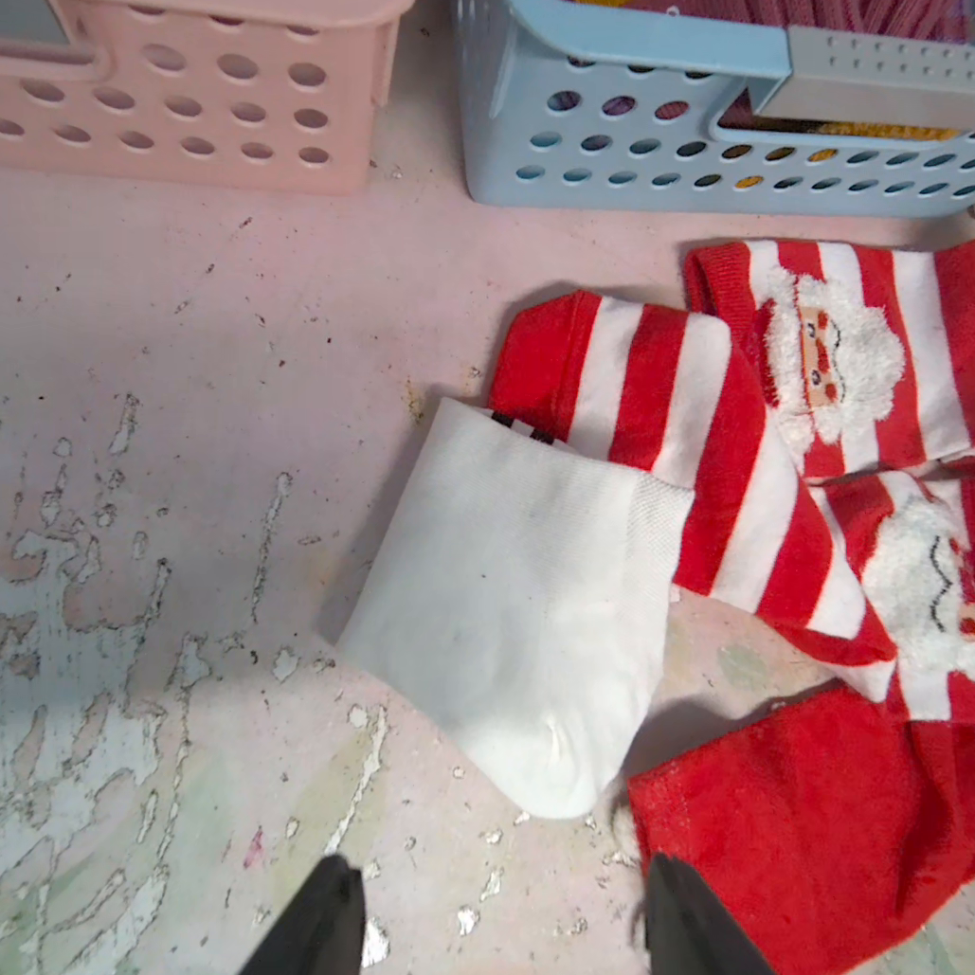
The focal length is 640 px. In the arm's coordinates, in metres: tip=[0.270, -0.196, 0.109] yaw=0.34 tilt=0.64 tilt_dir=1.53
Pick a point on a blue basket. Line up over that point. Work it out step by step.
Blue basket: pixel (593, 92)
Spot straight below the gripper: (421, 720)
Error right in the image ≈ 0.030 m
Error up in the image ≈ 0.147 m
Image right, in the arm's axes = (cos(yaw), sin(yaw)) = (cos(0.34), sin(0.34)) = (0.943, 0.333)
Image up, in the arm's axes = (-sin(yaw), cos(yaw)) = (-0.333, 0.943)
Move = error right × image right + error up × image up = 0.030 × (0.943, 0.333) + 0.147 × (-0.333, 0.943) = (-0.021, 0.149) m
New position = tip + move = (0.270, -0.196) + (-0.021, 0.149) = (0.249, -0.047) m
Distance to move = √((-0.021)² + 0.149²) = 0.150 m
Lined up already (within 0.02 m)? 0.150 ≥ 0.02, so no
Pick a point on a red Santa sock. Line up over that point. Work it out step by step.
Red Santa sock: pixel (921, 356)
Spot straight below the gripper: (421, 720)
Error right in the image ≈ 0.179 m
Error up in the image ≈ 0.114 m
Image right, in the arm's axes = (cos(yaw), sin(yaw)) = (cos(0.34), sin(0.34)) = (0.943, 0.333)
Image up, in the arm's axes = (-sin(yaw), cos(yaw)) = (-0.333, 0.943)
Move = error right × image right + error up × image up = 0.179 × (0.943, 0.333) + 0.114 × (-0.333, 0.943) = (0.131, 0.167) m
New position = tip + move = (0.270, -0.196) + (0.131, 0.167) = (0.401, -0.029) m
Distance to move = √(0.131² + 0.167²) = 0.212 m
Lined up already (within 0.02 m)? 0.212 ≥ 0.02, so no
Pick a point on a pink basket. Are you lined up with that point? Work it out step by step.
Pink basket: pixel (220, 72)
Spot straight below the gripper: (421, 720)
Error right in the image ≈ -0.054 m
Error up in the image ≈ 0.142 m
Image right, in the arm's axes = (cos(yaw), sin(yaw)) = (cos(0.34), sin(0.34)) = (0.943, 0.333)
Image up, in the arm's axes = (-sin(yaw), cos(yaw)) = (-0.333, 0.943)
Move = error right × image right + error up × image up = -0.054 × (0.943, 0.333) + 0.142 × (-0.333, 0.943) = (-0.098, 0.116) m
New position = tip + move = (0.270, -0.196) + (-0.098, 0.116) = (0.172, -0.080) m
Distance to move = √((-0.098)² + 0.116²) = 0.152 m
Lined up (within 0.02 m)? 0.152 ≥ 0.02, so no
